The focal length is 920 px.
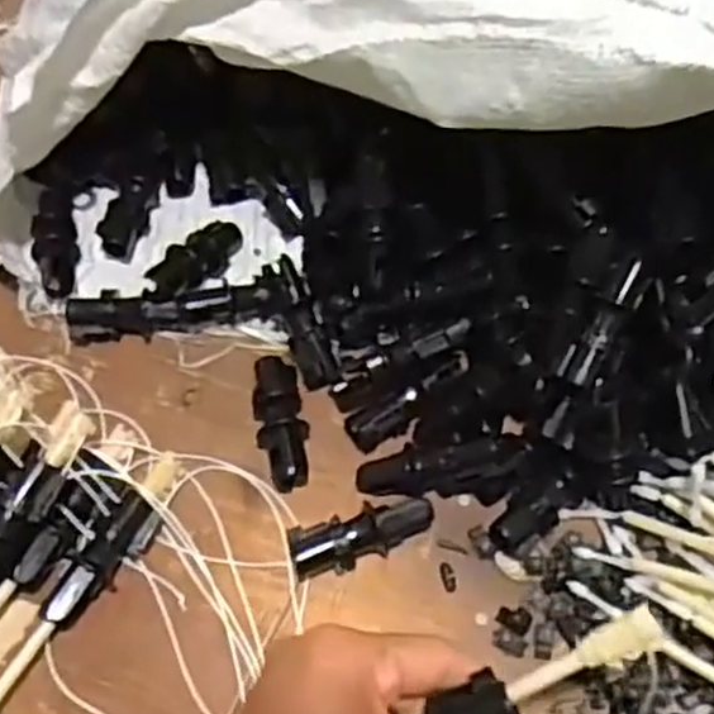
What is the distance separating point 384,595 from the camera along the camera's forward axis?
0.42 meters

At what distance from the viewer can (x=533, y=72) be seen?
351 millimetres

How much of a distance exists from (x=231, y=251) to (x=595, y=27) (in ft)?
0.76

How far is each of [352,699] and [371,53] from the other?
0.797 ft

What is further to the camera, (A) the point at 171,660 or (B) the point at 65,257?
(B) the point at 65,257

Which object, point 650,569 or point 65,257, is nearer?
point 650,569

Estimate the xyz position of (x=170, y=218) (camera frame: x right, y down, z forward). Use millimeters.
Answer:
(-105, -78, 518)

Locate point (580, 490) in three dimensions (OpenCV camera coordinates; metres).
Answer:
(0.103, 0.061, 0.424)

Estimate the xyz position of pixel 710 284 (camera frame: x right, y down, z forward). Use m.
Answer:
(0.153, -0.031, 0.400)

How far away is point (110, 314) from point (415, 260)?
158 mm

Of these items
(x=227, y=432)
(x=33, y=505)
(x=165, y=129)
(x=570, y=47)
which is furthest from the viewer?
(x=165, y=129)

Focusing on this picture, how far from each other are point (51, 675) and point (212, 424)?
136mm

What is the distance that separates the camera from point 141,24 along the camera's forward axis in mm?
403

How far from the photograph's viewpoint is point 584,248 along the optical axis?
425 millimetres

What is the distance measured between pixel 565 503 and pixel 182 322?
21.0cm

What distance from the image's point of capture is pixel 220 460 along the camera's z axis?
447 mm

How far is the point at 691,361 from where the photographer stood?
0.41 m

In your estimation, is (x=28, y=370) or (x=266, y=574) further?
(x=28, y=370)

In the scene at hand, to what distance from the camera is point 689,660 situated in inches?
15.49

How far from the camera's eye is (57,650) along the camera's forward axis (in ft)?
1.33

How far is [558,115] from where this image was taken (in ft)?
1.19

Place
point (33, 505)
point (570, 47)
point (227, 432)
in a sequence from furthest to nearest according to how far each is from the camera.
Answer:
point (227, 432)
point (33, 505)
point (570, 47)

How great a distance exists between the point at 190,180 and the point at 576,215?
221 mm
